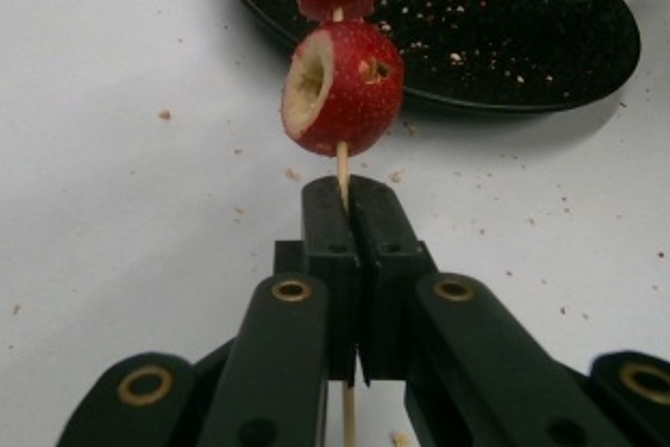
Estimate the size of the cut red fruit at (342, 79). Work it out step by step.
Physical size: about 2.2 cm
Edge pixels: (342, 22), (342, 140)
Apparent size = 140 - 22 = 118 px
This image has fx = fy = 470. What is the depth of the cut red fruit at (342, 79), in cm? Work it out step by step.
Distance = focal length * physical size / apparent size = 470 * 2.2 / 118 = 8.8 cm
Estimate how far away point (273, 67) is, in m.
0.203
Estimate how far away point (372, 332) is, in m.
0.078
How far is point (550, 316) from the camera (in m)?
0.146
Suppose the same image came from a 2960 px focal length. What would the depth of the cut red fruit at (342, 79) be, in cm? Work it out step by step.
Distance = focal length * physical size / apparent size = 2960 * 2.2 / 118 = 55.2 cm
